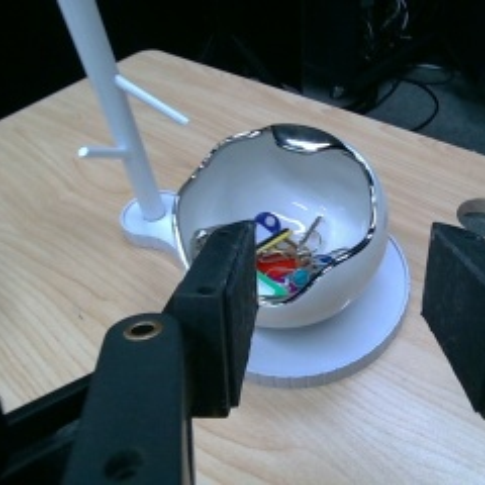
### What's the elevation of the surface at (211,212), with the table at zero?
6.1 cm

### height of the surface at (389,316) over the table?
1.6 cm

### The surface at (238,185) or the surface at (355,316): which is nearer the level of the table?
The surface at (355,316)

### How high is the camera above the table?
27.2 cm

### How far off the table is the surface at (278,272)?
4.0 cm

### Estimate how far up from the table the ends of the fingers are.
18.5 cm

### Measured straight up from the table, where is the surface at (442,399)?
0.0 cm

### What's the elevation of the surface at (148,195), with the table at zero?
3.9 cm

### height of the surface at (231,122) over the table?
0.0 cm

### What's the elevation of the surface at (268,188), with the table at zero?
5.5 cm

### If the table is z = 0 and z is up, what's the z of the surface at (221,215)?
5.3 cm

